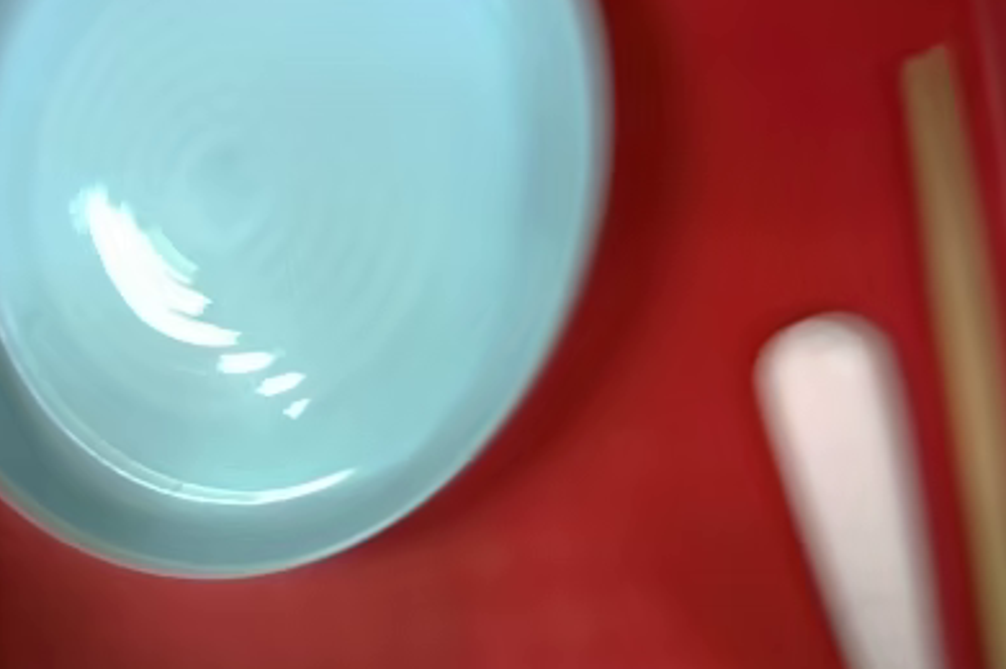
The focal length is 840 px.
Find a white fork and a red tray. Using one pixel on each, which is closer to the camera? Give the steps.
White fork: at (860, 533), depth ≈ 17.0 cm
Red tray: at (503, 639), depth ≈ 19.5 cm
Compare the depths: 17.0 < 19.5
Answer: white fork
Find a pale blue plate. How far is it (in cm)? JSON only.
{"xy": [240, 253], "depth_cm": 20.6}
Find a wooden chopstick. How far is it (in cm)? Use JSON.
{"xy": [978, 382], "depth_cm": 16.3}
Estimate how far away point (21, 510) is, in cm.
21.4
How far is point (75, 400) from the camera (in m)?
0.22
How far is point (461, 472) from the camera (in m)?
0.20
